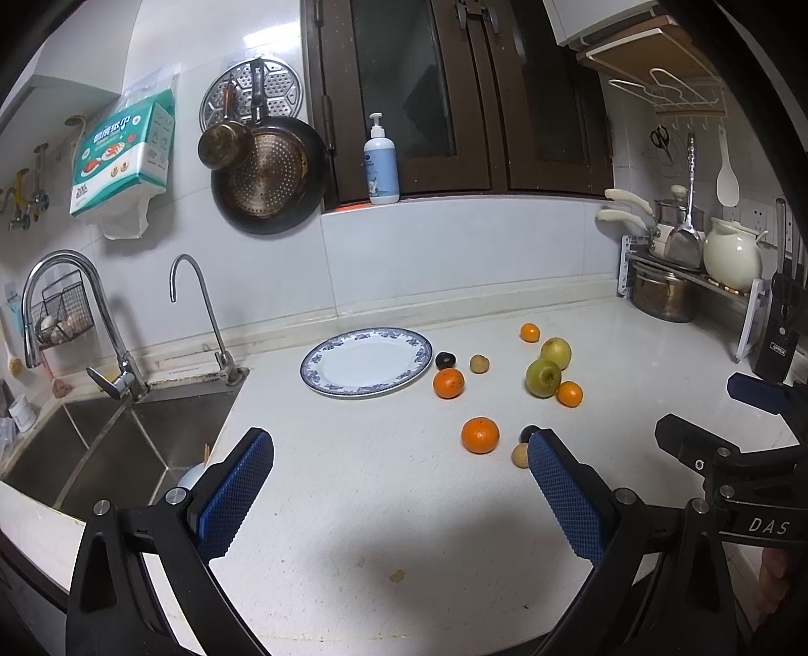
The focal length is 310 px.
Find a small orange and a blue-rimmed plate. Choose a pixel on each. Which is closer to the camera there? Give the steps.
Small orange: at (481, 433), depth ≈ 30.1 cm
Blue-rimmed plate: at (371, 361), depth ≈ 52.0 cm
Comparison: 30.1 < 52.0
Closer: small orange
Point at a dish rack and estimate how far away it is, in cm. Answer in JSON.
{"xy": [632, 247], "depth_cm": 60.4}
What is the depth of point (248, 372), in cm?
53.9
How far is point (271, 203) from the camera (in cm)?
46.9
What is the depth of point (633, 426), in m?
0.297
